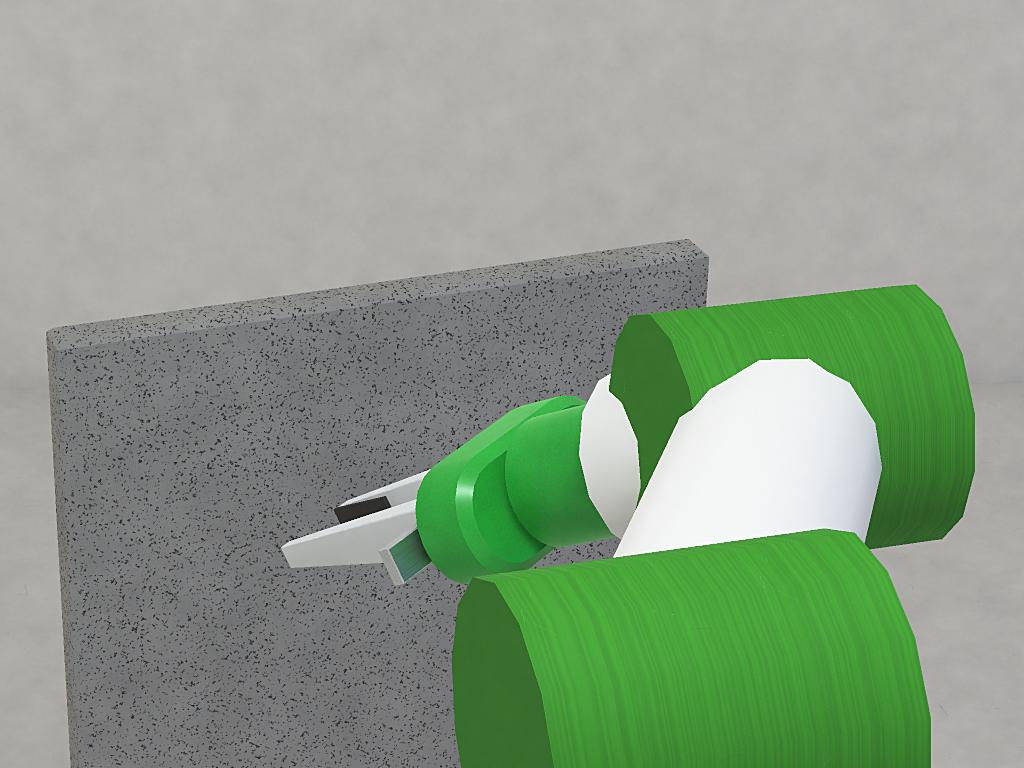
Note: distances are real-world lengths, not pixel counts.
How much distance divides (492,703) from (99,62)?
2628 millimetres

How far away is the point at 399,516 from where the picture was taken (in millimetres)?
1094

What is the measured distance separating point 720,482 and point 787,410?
0.078 meters

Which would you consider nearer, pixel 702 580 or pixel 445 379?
pixel 702 580

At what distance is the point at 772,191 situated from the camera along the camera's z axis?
11.170ft

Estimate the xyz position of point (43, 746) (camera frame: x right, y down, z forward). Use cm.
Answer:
(-46.9, 36.3, 274.0)

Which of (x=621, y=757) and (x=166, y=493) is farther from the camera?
(x=166, y=493)

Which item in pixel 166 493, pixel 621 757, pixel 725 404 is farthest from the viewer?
pixel 166 493

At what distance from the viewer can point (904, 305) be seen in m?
0.982

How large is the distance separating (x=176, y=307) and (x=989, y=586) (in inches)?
42.06

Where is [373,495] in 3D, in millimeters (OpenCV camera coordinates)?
(-59, 48, 1171)

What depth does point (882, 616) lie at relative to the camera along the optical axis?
2.373 ft

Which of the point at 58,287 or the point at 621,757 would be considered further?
the point at 58,287

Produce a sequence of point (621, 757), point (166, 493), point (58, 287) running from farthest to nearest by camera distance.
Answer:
1. point (58, 287)
2. point (166, 493)
3. point (621, 757)

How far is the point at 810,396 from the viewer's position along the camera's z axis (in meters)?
0.921

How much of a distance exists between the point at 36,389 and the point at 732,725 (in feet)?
9.302

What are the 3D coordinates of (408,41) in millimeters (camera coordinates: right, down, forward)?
(-124, -411, 3289)

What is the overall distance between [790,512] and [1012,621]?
2244mm

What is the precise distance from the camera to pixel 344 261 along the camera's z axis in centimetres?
341.1

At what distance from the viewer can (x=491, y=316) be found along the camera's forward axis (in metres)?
1.956

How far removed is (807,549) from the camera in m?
0.742

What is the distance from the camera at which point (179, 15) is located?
3.257m

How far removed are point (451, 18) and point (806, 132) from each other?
463 mm
